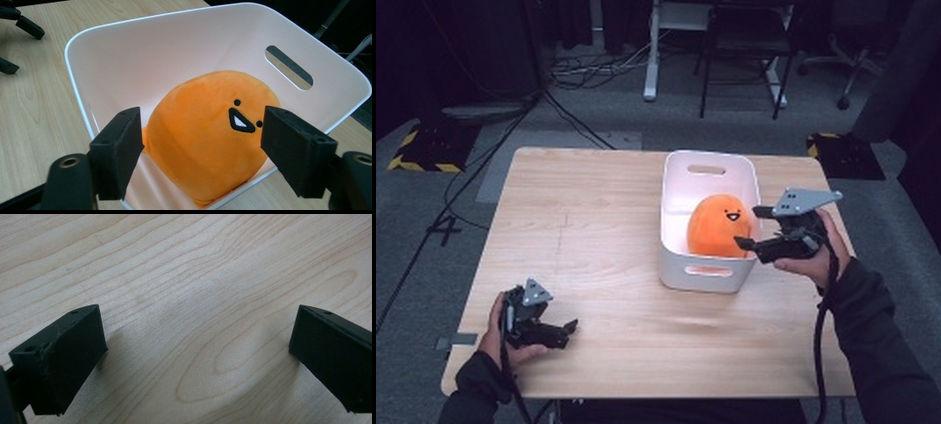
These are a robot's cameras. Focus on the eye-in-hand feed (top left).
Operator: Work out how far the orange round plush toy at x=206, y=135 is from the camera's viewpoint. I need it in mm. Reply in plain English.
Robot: From the viewpoint of this photo, the orange round plush toy at x=206, y=135 is 167 mm away.
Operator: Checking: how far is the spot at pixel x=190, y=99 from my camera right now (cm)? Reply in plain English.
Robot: Relative to the camera, the spot at pixel x=190, y=99 sits at a depth of 17.9 cm.
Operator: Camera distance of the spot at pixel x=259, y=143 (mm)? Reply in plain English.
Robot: The spot at pixel x=259, y=143 has a depth from the camera of 164 mm.
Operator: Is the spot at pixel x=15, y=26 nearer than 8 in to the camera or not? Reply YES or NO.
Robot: NO.
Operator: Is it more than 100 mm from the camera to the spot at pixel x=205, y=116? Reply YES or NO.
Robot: YES.
